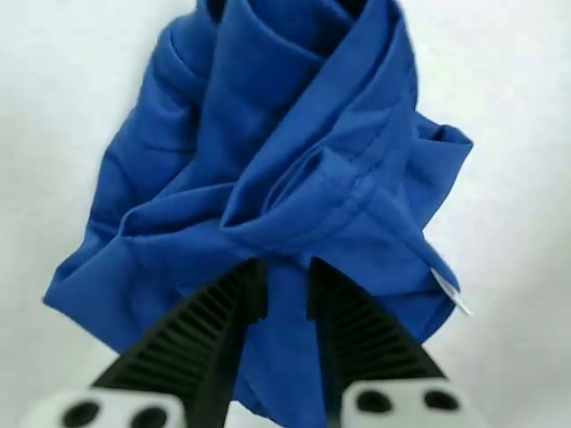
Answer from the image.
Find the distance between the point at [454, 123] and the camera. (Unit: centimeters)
~16.1 cm
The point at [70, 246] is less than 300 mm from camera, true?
yep
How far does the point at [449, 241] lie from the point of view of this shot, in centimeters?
~18.3 cm
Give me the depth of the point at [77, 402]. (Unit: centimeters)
~7.3 cm
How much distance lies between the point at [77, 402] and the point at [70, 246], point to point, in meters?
~0.129 m
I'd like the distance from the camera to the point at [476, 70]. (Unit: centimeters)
~15.3 cm
